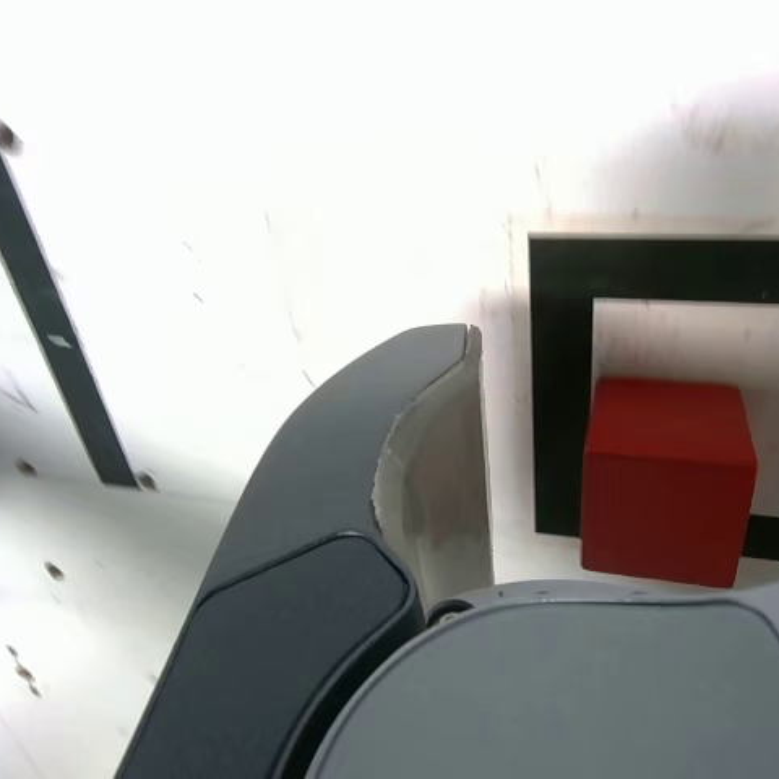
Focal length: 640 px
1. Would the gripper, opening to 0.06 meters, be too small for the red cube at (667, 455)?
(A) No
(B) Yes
(A) No
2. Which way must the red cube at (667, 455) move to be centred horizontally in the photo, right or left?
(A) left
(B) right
(A) left
